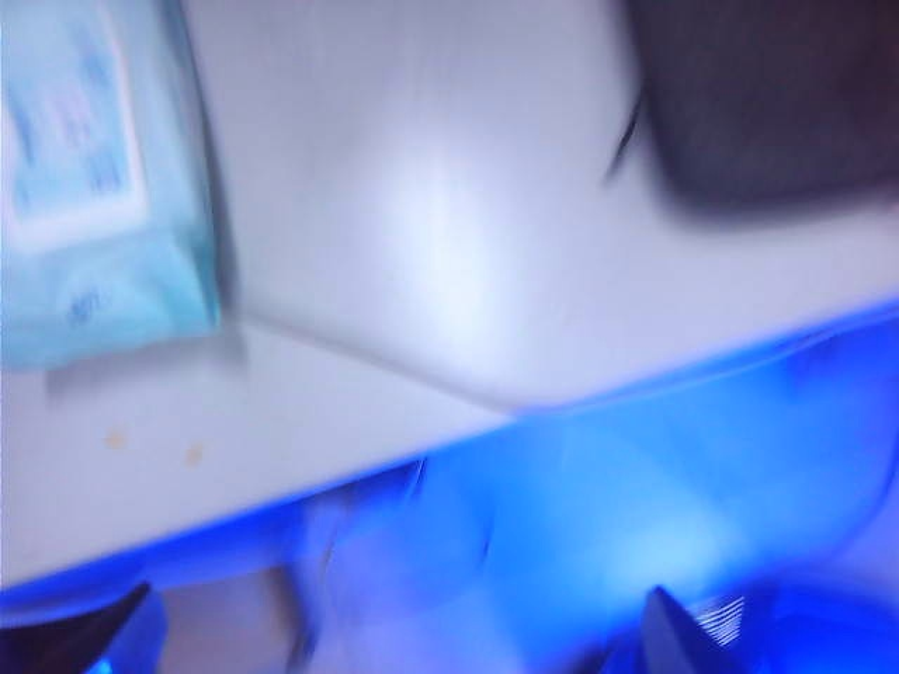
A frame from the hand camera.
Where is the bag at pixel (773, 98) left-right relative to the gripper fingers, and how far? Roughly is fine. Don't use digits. right: sixteen centimetres
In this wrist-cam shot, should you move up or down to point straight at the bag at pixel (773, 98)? up
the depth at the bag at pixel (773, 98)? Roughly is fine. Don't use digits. thirty-two centimetres
